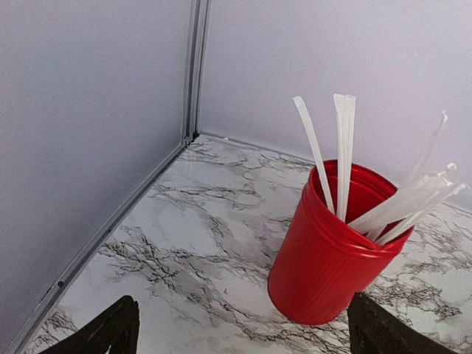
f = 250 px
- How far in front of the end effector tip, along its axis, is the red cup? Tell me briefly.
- 8.0 centimetres ahead.
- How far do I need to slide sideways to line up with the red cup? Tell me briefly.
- Probably 6.8 centimetres to the right.
